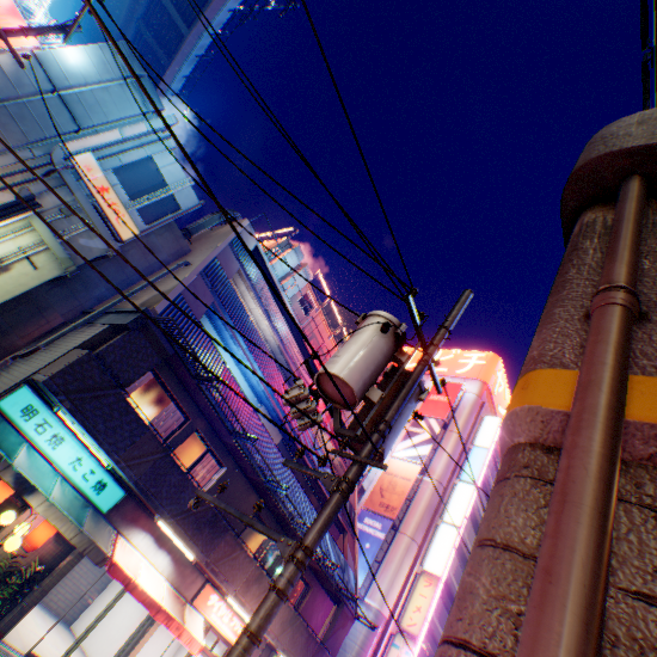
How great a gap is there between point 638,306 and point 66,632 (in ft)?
70.4

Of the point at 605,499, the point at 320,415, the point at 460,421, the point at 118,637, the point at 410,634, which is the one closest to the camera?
the point at 605,499

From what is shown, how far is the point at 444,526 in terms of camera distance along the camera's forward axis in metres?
26.6

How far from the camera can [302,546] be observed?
4.47 m

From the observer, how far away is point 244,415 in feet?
47.9

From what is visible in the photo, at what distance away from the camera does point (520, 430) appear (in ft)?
7.10

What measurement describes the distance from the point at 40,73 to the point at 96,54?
6.45 ft

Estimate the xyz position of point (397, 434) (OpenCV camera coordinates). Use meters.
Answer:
(1.16, 1.76, 6.45)

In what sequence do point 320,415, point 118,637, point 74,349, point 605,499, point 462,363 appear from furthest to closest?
point 462,363, point 118,637, point 74,349, point 320,415, point 605,499

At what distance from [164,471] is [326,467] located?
443 inches

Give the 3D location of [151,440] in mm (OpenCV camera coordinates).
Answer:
(-5170, 3245, 11411)

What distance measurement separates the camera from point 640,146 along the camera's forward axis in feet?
11.3

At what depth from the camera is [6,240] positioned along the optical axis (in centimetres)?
1108

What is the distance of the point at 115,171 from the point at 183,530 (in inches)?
477

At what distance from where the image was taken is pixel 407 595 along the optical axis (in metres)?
24.2

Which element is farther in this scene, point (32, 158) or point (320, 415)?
point (32, 158)

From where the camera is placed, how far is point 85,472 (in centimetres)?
1109

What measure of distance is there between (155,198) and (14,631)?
46.0 feet

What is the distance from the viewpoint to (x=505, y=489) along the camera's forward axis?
6.42 feet

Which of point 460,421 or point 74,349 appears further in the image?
point 460,421

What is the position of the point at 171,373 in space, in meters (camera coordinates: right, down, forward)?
(-5.33, 1.50, 13.18)

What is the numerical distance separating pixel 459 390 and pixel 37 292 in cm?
2980
